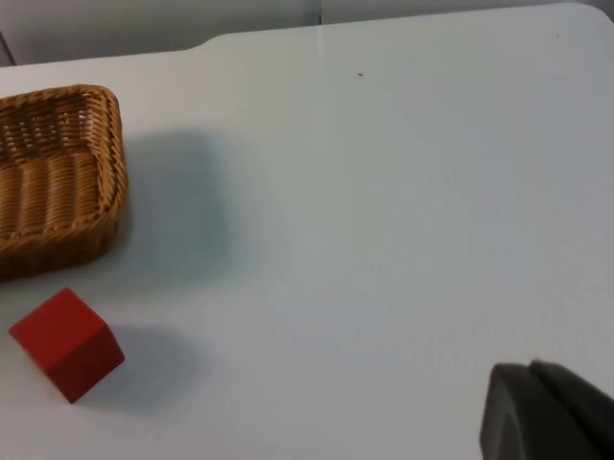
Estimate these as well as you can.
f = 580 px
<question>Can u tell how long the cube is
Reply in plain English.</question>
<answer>I'd say 7 centimetres.</answer>
